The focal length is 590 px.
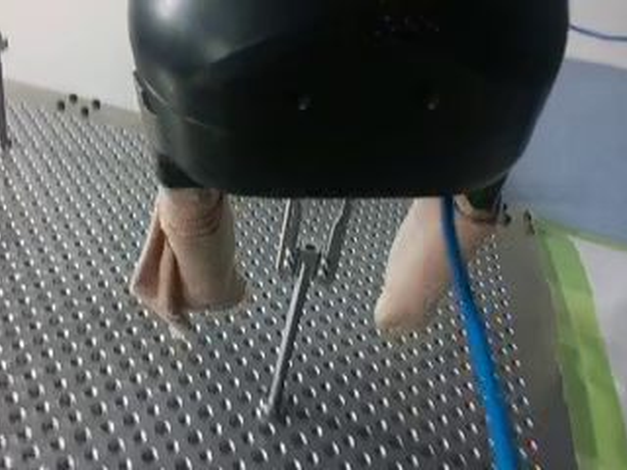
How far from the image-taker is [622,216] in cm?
75.2

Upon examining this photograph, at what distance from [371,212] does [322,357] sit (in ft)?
0.784

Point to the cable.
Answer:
(473, 331)

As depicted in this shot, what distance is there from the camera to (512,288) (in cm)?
56.1

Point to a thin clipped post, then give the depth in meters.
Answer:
(290, 324), 0.344 meters

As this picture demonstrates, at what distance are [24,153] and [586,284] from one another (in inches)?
22.67

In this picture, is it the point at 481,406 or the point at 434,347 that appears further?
the point at 434,347

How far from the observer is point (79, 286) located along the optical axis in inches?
17.43

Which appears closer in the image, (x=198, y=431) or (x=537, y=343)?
(x=198, y=431)

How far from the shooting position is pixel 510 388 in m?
0.445

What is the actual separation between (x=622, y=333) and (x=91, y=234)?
473mm

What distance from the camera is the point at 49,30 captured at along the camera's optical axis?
3.737 ft

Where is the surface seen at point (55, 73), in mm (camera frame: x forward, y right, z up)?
(1166, -509, 320)

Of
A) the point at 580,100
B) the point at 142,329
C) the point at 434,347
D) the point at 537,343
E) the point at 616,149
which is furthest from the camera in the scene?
the point at 580,100

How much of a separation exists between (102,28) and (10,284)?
832 mm

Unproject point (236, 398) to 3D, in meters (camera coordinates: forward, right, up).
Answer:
(0.383, -0.050, -0.107)

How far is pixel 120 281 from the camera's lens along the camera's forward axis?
46.2 cm

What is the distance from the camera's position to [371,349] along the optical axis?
45.2cm

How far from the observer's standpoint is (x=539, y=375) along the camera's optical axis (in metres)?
0.467
